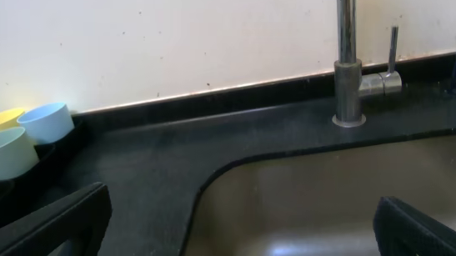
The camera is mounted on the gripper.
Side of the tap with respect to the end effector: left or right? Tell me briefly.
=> From the hand's current position, the tap is to the right.
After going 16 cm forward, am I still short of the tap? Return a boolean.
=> true
